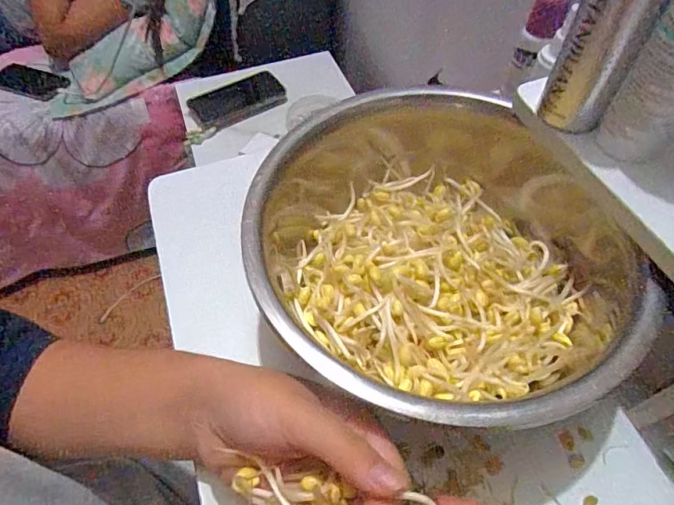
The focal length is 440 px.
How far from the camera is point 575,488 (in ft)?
0.843

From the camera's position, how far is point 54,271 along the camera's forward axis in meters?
1.155

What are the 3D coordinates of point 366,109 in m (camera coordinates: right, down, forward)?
(0.022, -0.105, 0.325)

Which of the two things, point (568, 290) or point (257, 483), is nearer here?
point (257, 483)

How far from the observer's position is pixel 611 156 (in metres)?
0.250

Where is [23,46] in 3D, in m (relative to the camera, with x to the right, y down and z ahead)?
(-0.701, -0.461, 0.992)

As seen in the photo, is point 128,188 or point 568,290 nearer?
point 568,290

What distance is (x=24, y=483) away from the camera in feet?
0.941

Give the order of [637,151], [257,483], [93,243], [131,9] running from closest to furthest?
1. [257,483]
2. [637,151]
3. [131,9]
4. [93,243]

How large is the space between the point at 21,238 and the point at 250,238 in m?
1.050

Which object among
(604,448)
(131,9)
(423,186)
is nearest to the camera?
(604,448)

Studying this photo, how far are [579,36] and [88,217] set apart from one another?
3.504 ft

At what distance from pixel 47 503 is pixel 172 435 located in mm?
133

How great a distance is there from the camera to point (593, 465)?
0.264 metres

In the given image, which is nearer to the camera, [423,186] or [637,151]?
[637,151]

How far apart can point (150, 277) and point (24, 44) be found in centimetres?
61.2

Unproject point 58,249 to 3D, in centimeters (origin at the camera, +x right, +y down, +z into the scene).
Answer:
(-69.2, -0.7, 110.2)

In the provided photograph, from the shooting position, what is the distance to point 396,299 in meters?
0.264

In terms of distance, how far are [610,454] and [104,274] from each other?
1.209 m

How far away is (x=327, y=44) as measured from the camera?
3.059ft

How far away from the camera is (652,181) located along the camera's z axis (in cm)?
24.3

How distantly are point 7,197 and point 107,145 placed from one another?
0.865ft

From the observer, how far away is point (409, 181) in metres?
0.346
